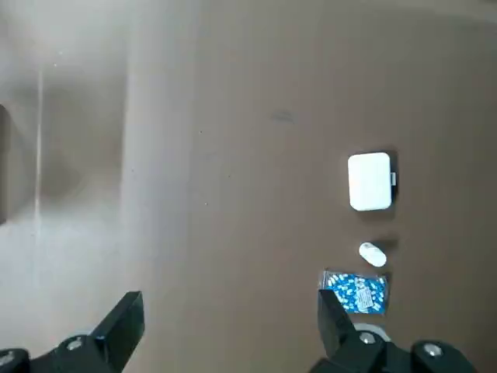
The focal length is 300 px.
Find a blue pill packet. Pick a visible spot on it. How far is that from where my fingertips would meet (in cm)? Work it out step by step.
Where the fingertips would meet: at (233, 293), depth ~ 15.6 cm
Blue pill packet: at (361, 293), depth ~ 62.0 cm
Ahead = object depth - fingertip depth = 62.0 - 15.6 = 46.4 cm
Right of the fingertips ~ 24.1 cm
Down from the fingertips ~ 16.4 cm
Distance = sqrt(ahead**2 + right**2 + down**2) = sqrt(46.4**2 + 24.1**2 + 16.4**2) = 54.8 cm
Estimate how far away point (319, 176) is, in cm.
60.1
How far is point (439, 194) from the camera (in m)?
0.611
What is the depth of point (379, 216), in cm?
61.4
